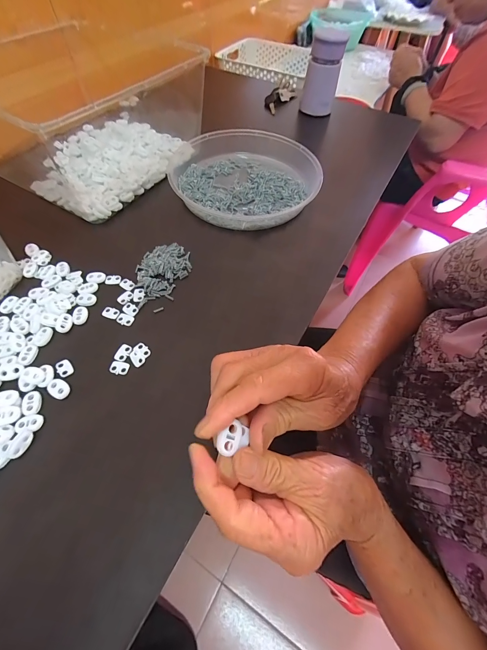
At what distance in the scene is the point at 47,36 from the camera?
441mm

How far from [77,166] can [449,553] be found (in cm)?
66.5

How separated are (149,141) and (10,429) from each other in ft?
1.621

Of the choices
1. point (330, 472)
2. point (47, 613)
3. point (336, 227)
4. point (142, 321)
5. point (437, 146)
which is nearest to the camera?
point (330, 472)

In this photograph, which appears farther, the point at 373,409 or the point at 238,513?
the point at 373,409

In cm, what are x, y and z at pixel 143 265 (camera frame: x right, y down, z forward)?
(-13.0, -7.9, 35.9)

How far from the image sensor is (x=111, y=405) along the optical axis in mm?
277

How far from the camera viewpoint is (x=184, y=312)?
33.3 centimetres

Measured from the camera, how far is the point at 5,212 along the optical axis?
0.413 metres

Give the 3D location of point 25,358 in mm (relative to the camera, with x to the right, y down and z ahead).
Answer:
(-224, 33, 292)

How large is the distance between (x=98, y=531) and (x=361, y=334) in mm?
276

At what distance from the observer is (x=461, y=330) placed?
9.80 inches

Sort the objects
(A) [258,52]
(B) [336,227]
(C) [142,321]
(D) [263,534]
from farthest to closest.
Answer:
1. (A) [258,52]
2. (B) [336,227]
3. (C) [142,321]
4. (D) [263,534]

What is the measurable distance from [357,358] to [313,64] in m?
0.625

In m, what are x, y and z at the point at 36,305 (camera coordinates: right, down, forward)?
(-0.240, -0.025, 0.323)

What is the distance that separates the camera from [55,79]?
487 millimetres

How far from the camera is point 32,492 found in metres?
0.243

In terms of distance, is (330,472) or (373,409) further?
(373,409)

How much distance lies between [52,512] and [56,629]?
69mm

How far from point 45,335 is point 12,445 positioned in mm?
109

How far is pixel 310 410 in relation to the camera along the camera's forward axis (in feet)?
0.657

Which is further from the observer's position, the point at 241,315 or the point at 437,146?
the point at 437,146

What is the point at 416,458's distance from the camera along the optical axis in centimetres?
26.1
